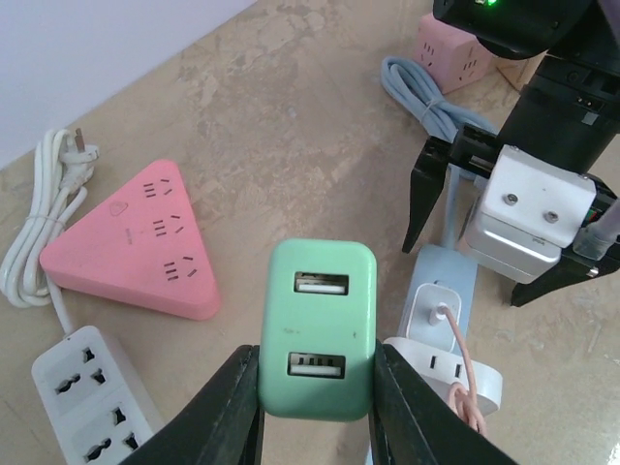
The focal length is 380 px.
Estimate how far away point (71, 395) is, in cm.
24.6
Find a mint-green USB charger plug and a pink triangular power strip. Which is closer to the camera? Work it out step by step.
Mint-green USB charger plug: pixel (320, 320), depth ≈ 8.4 cm
Pink triangular power strip: pixel (137, 252), depth ≈ 28.9 cm
Depths: 8.4 < 28.9
Answer: mint-green USB charger plug
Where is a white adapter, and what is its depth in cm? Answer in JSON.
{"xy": [102, 412], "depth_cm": 24.0}
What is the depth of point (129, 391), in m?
0.245
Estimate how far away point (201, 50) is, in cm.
47.5
